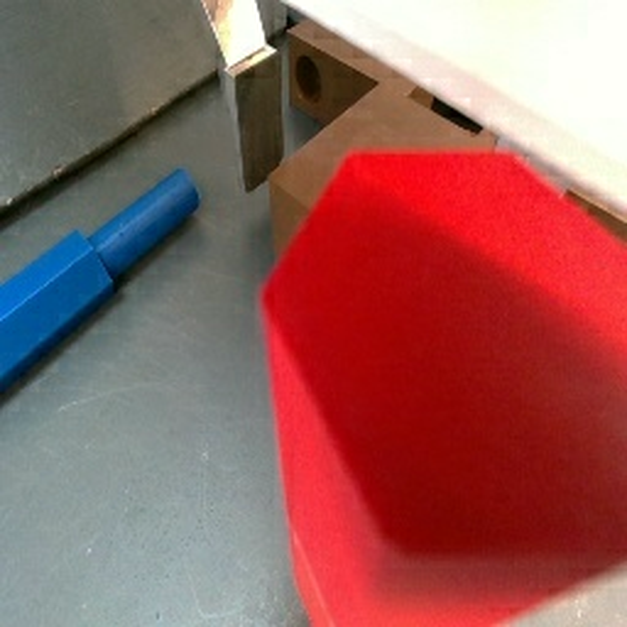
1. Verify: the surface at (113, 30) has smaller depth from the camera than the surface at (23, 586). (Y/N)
N
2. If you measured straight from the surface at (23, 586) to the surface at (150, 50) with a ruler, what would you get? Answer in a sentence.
I'd say 18.9 centimetres.
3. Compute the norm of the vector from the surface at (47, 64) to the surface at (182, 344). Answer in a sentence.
The distance is about 12.5 centimetres.
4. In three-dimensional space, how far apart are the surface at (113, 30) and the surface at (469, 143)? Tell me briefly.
About 17.6 centimetres apart.
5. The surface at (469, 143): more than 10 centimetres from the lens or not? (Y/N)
Y
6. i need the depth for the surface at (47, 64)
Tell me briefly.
Depth: 17.6 centimetres.
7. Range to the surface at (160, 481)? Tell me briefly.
About 11.7 centimetres.
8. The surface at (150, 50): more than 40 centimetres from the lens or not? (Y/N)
N
